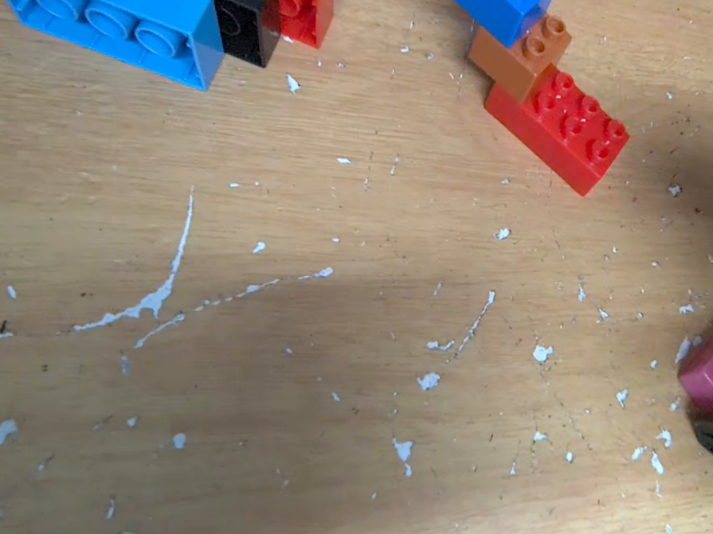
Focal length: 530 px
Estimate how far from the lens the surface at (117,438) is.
0.200 m
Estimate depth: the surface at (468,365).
0.214 m
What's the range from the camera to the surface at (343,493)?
0.198 m
